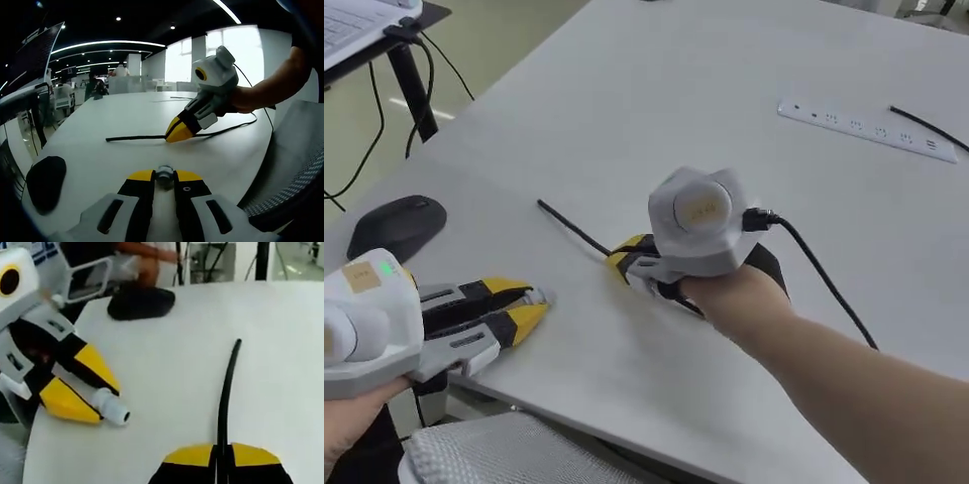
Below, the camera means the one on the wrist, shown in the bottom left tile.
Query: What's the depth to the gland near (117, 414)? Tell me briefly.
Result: 142 mm or so.
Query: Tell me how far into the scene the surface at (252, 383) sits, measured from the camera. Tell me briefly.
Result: Roughly 162 mm from the viewpoint.
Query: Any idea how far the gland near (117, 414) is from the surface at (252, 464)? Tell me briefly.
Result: About 97 mm, straight-line.
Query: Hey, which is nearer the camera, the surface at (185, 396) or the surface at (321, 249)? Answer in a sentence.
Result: The surface at (185, 396) is closer to the camera.
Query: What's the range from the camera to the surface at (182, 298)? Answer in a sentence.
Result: It's roughly 310 mm from the lens.
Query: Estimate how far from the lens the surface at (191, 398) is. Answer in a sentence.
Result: The depth is 163 mm.
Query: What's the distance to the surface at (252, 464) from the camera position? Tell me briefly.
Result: Looks like 74 mm.
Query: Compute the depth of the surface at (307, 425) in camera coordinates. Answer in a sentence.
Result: That's 120 mm.
